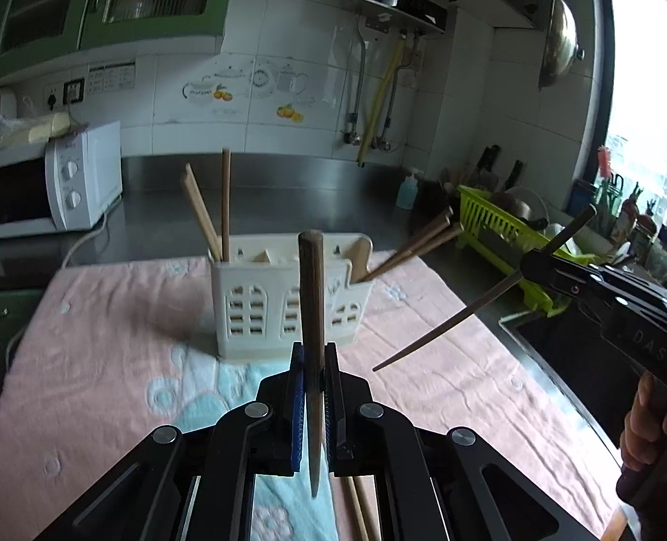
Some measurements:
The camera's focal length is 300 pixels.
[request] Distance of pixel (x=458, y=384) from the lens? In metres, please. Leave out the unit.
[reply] 0.379
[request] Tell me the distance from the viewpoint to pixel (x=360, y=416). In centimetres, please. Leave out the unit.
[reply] 7.6
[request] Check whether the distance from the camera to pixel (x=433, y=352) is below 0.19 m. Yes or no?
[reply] No
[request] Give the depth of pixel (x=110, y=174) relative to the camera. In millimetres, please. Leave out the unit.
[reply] 650
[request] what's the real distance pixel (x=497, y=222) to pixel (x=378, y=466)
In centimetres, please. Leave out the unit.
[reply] 80.9
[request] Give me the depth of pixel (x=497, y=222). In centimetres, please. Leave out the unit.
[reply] 72.0
